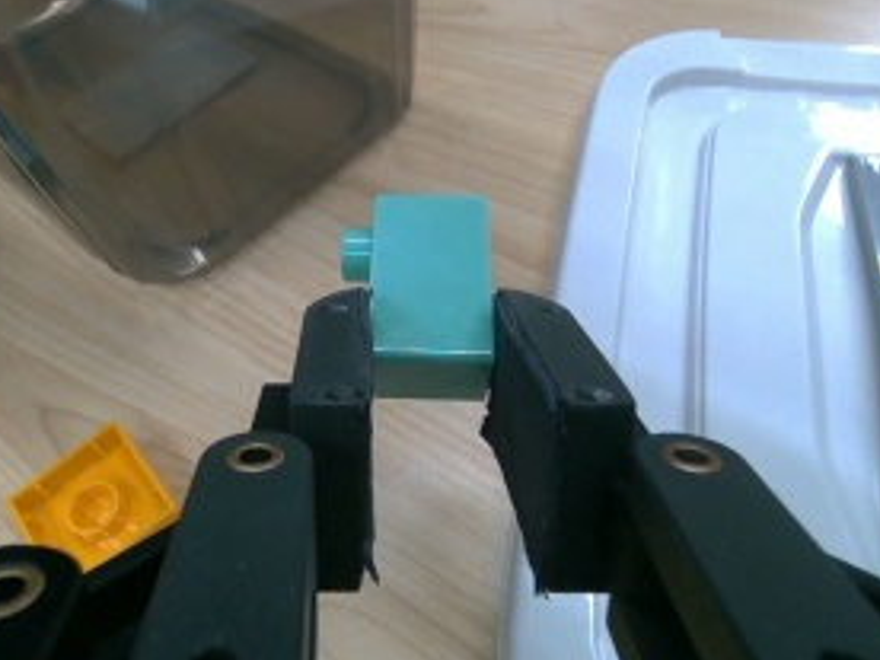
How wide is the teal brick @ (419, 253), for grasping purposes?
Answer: Roughly 1.8 centimeters
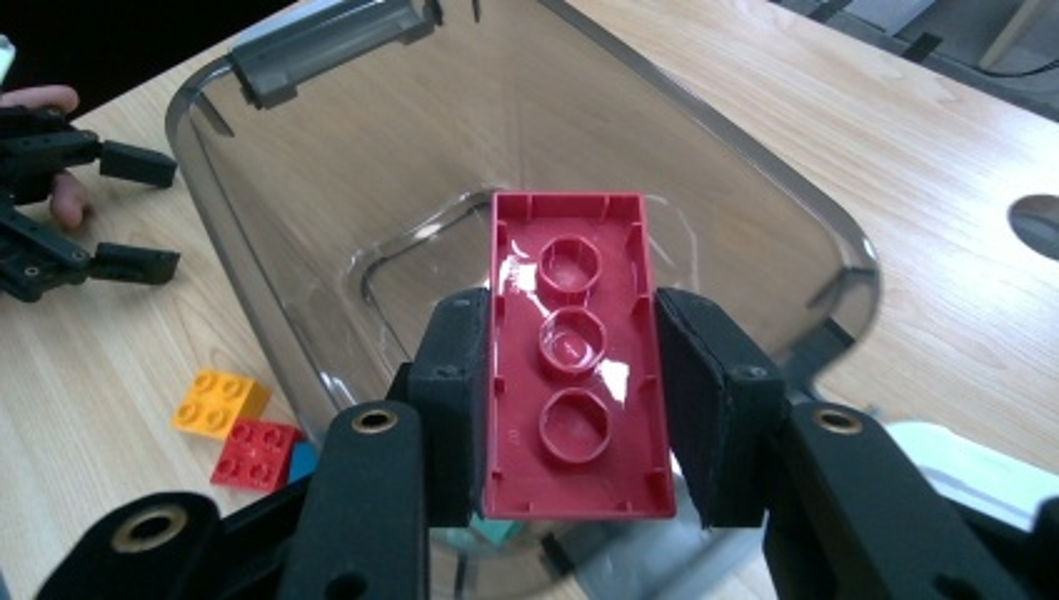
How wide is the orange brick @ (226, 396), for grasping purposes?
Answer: Roughly 3.6 centimeters
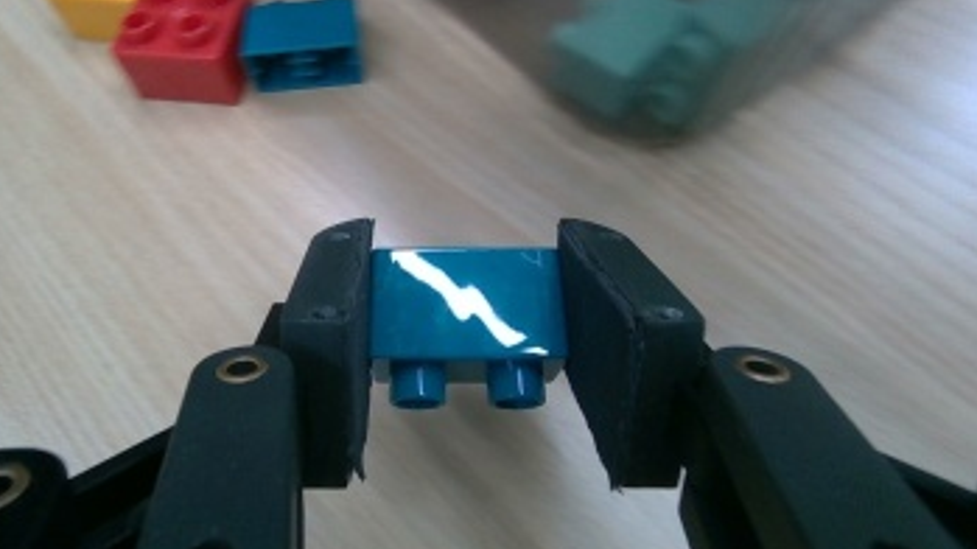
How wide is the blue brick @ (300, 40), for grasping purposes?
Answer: Roughly 2.3 centimeters
